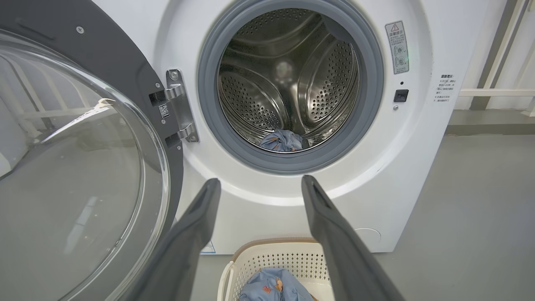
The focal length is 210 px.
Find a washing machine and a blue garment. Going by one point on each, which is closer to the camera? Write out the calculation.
Washing machine: at (151, 86), depth ≈ 28.4 cm
Blue garment: at (283, 140), depth ≈ 53.6 cm
Comparison: 28.4 < 53.6
Closer: washing machine
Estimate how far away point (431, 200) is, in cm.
69.0
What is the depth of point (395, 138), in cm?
37.4
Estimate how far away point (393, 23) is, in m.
0.289
